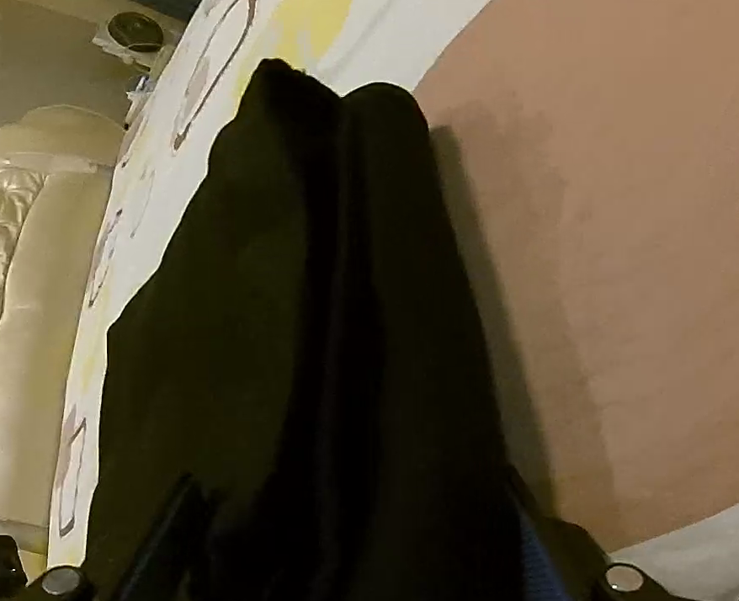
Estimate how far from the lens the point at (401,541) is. 9.8 cm
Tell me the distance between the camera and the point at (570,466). 10.0 cm
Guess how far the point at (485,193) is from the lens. 14.7 cm
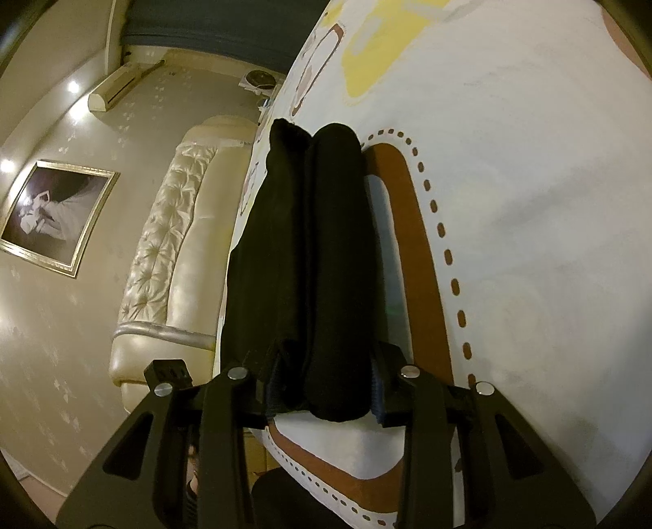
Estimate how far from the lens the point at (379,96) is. 15.7 cm
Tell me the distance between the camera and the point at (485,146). 7.6 cm
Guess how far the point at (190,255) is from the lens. 112.8 cm
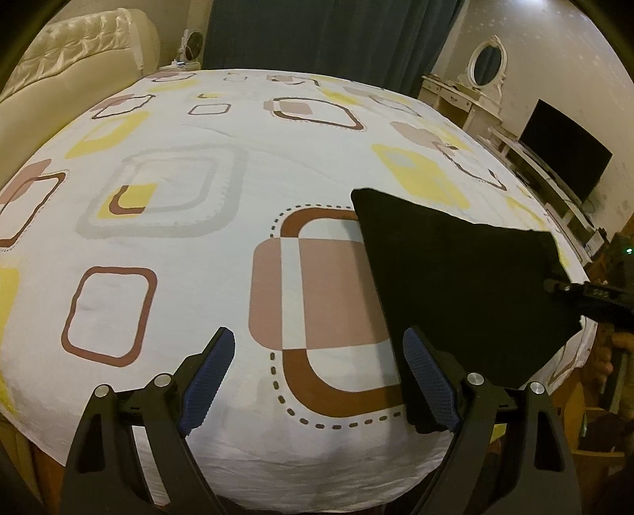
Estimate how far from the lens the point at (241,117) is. 46.7 cm
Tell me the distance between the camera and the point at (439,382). 7.4 cm
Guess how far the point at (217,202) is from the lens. 26.9 cm
